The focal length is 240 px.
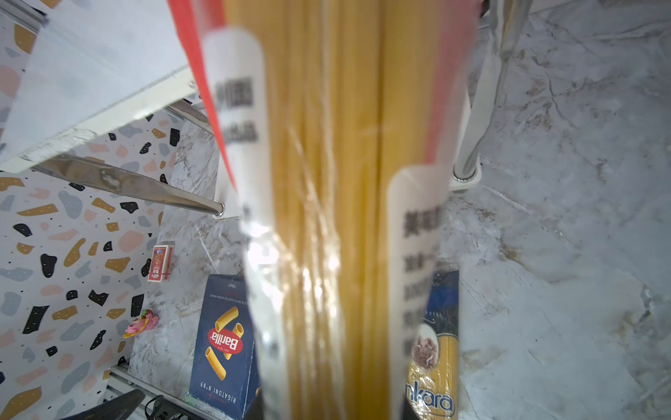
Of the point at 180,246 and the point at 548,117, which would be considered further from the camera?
the point at 180,246

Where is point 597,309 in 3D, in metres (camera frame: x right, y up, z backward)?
(0.325, -0.115, -0.286)

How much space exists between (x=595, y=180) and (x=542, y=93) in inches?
5.55

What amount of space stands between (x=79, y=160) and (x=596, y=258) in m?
0.666

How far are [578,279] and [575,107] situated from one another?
228 millimetres

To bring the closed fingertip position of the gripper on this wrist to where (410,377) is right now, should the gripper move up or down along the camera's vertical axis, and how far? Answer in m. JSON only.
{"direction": "down", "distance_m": 0.166}

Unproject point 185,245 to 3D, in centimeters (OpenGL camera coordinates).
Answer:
(-38.0, -9.0, -61.6)

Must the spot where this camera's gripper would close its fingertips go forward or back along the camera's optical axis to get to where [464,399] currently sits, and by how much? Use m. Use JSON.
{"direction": "forward", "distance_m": 0.222}

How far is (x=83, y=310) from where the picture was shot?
0.584 metres

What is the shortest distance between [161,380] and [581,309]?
0.792 m

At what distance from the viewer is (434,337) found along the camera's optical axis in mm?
324

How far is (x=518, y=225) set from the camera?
0.336m

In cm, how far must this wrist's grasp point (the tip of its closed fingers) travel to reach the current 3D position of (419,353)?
29.6

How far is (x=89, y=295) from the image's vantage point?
59.6cm

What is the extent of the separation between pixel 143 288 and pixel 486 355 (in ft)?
2.816

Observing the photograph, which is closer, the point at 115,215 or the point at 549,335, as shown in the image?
the point at 549,335

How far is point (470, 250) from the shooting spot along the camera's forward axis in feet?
1.159

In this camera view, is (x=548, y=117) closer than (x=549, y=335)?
No

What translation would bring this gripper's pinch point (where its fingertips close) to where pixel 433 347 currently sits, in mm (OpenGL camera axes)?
(142, -126, -227)

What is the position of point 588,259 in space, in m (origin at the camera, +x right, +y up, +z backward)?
(0.329, -0.060, -0.299)

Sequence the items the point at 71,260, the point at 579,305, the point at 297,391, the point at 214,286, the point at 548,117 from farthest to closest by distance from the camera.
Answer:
the point at 71,260, the point at 214,286, the point at 548,117, the point at 579,305, the point at 297,391

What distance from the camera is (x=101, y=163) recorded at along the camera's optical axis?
321 millimetres

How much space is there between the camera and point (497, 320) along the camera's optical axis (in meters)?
0.322

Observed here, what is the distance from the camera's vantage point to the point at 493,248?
34.2 centimetres

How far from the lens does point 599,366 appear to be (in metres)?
0.275

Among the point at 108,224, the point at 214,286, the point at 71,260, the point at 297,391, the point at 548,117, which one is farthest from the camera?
the point at 108,224

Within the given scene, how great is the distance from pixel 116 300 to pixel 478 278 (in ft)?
2.840
